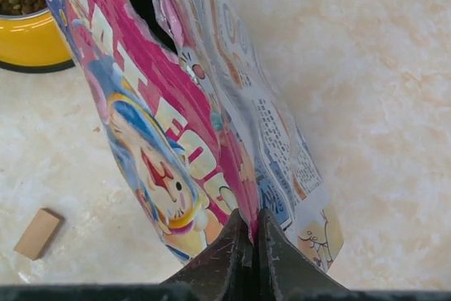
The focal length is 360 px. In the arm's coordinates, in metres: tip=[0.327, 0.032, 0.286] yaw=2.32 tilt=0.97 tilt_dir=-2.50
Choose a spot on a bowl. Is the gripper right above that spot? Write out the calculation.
Bowl: pixel (16, 41)
Where the gripper would land: (222, 210)
Offset right in the picture ≈ -0.218 m
Offset up in the picture ≈ 0.174 m
Picture right, in the arm's axes = (cos(yaw), sin(yaw)) = (cos(2.32), sin(2.32)) = (-0.681, 0.732)
Picture up, in the arm's axes = (-sin(yaw), cos(yaw)) = (-0.732, -0.681)
Move = offset right × picture right + offset up × picture up = -0.218 × (-0.681, 0.732) + 0.174 × (-0.732, -0.681) = (0.021, -0.278) m
Goal = tip + move = (0.327, 0.032) + (0.021, -0.278) = (0.348, -0.246) m
Length of the move = √(0.021² + (-0.278)²) = 0.279 m
Lined up (within 0.02 m)? 0.279 ≥ 0.02, so no
